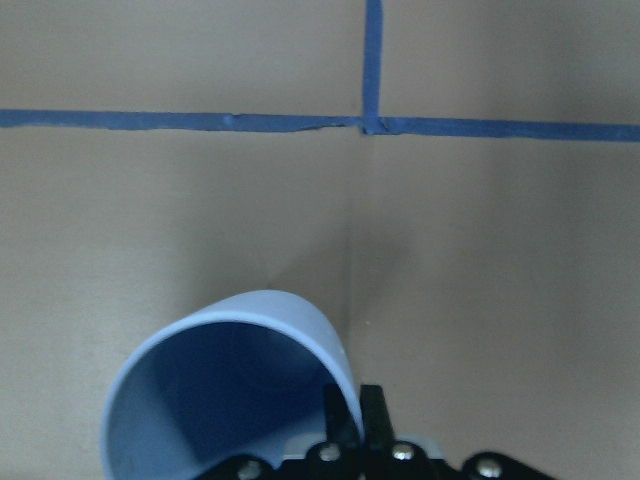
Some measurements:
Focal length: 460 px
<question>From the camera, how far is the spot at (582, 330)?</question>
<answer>9.9 inches.</answer>
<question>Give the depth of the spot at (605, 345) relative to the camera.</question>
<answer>10.0 inches.</answer>
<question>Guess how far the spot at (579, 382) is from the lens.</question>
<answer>10.0 inches.</answer>
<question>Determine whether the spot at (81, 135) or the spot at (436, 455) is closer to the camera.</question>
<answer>The spot at (436, 455).</answer>
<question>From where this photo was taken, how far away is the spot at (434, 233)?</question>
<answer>9.8 inches.</answer>
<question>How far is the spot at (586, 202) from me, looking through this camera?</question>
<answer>9.9 inches.</answer>
